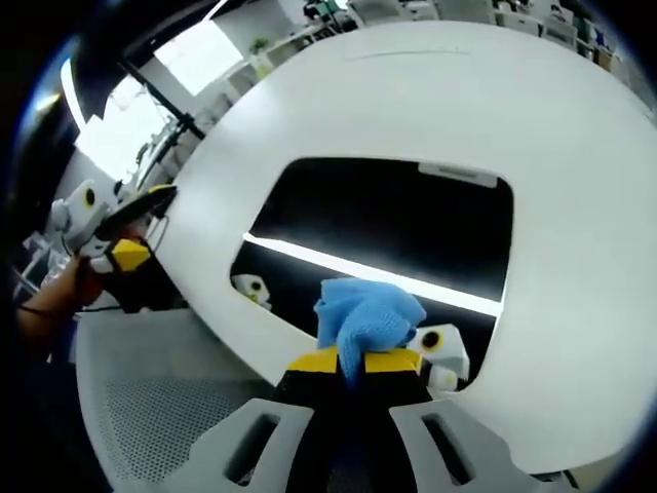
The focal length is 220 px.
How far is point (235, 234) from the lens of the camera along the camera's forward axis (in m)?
0.231

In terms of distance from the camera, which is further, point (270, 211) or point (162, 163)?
point (162, 163)

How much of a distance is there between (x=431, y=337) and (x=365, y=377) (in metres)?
0.059

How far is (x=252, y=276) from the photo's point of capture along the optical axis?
0.188 m

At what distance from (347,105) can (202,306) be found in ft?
1.063

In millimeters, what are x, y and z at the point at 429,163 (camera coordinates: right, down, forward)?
(76, -74, 163)

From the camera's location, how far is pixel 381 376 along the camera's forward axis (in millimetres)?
73

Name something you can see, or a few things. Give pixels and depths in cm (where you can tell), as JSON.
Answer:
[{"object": "mirror", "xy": [411, 221]}, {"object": "pale strip", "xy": [457, 172], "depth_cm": 14.9}]

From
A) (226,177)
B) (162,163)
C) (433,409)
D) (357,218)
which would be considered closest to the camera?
(433,409)

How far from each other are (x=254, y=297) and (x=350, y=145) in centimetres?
18.1

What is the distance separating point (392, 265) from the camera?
5.54 inches

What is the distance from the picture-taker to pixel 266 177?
25.3cm

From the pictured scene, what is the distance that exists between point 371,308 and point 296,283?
8.1 centimetres

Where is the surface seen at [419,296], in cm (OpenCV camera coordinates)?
(4.9, 2.8, 12.6)

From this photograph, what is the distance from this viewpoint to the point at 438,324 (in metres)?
0.114

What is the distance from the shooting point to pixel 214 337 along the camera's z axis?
192mm

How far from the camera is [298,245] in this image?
0.590 feet

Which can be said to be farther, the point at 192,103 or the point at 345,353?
the point at 192,103
